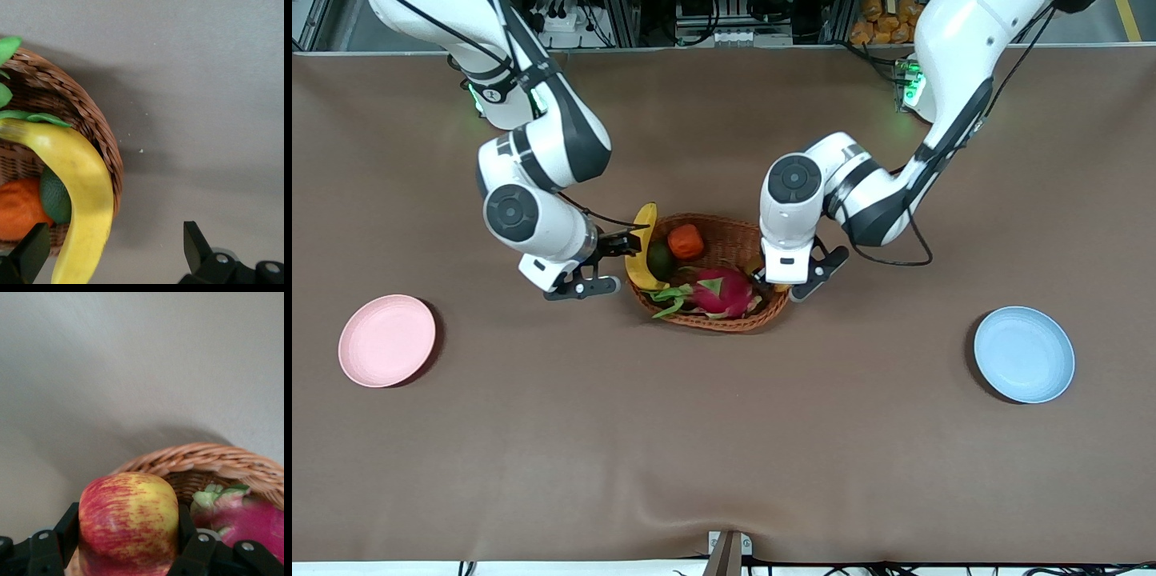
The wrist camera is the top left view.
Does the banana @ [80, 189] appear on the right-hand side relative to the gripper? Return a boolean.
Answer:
false
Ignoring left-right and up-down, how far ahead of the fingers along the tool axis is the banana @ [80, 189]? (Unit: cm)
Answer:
2.8 cm
